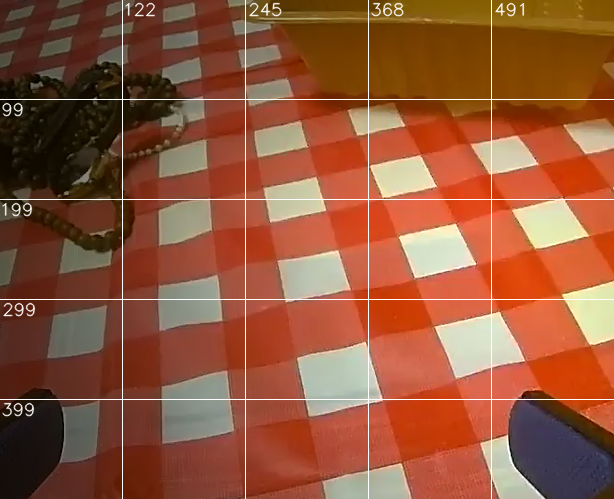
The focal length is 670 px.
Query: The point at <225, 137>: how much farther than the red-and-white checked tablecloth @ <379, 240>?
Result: 78 mm
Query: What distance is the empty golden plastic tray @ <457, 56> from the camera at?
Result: 337 mm
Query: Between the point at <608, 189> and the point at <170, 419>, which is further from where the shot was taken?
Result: the point at <608, 189>
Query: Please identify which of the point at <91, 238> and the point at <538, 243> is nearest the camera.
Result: the point at <538, 243>
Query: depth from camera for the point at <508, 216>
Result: 299 mm
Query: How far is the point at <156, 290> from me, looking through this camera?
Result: 296 mm
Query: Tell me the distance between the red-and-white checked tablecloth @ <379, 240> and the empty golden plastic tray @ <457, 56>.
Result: 112 mm
